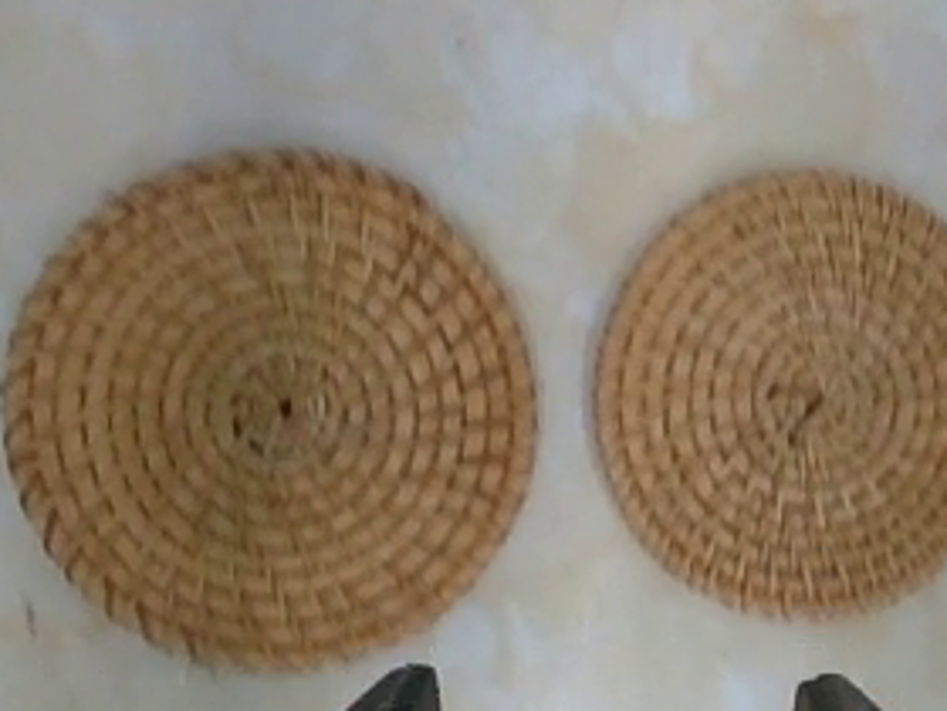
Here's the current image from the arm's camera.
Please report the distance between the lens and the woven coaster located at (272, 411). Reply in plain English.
Along the camera's viewing axis, the woven coaster located at (272, 411) is 27.5 cm out.
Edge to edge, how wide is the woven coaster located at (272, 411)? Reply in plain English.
For the woven coaster located at (272, 411), the width is 10.6 cm.
